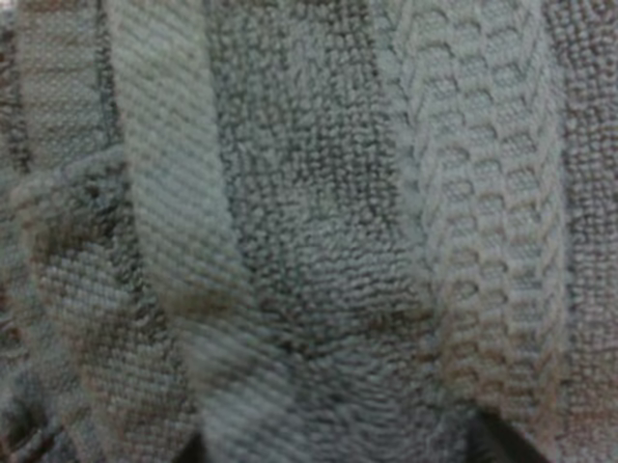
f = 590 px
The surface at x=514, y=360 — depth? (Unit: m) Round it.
0.11 m
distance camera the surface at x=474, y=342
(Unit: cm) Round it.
11 cm
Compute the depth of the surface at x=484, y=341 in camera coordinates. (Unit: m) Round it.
0.11 m
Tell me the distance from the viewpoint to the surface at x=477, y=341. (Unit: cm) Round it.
11 cm
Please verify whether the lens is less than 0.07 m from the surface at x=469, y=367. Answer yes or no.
No
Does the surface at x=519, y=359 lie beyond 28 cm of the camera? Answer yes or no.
No
